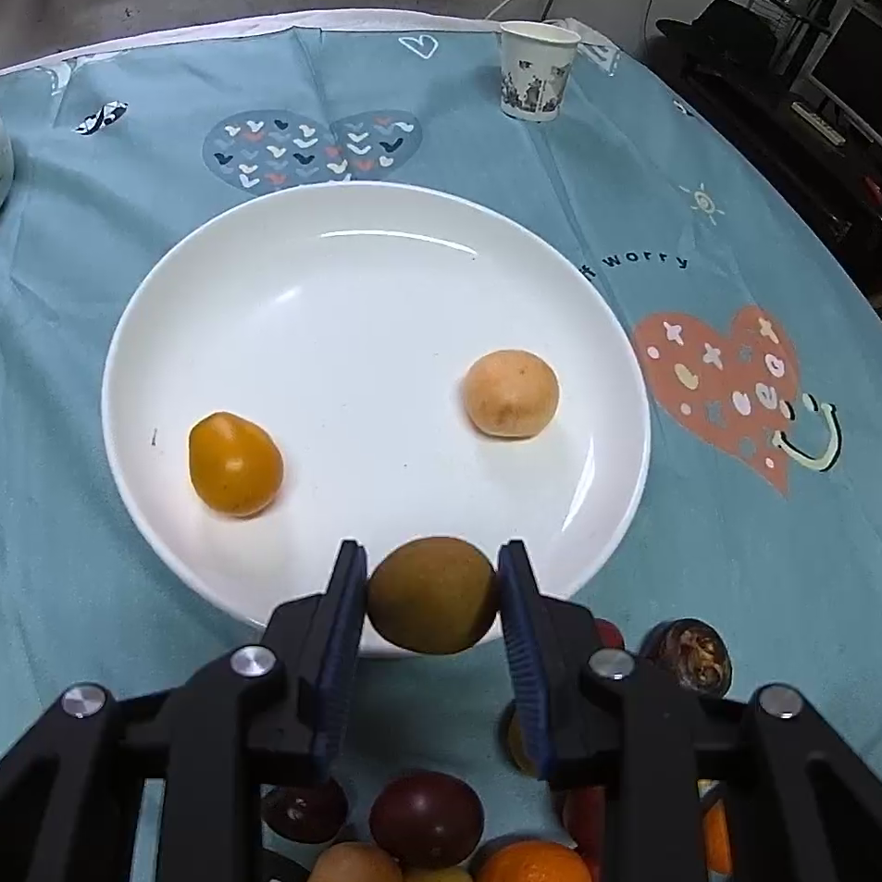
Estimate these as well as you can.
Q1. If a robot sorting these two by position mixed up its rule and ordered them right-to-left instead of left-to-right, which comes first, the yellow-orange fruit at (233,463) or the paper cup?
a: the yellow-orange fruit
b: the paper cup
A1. b: the paper cup

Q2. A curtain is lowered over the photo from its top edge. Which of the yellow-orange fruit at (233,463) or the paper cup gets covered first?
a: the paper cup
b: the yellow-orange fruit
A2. a: the paper cup

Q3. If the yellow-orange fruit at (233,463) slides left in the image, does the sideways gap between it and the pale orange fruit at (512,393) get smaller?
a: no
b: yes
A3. a: no

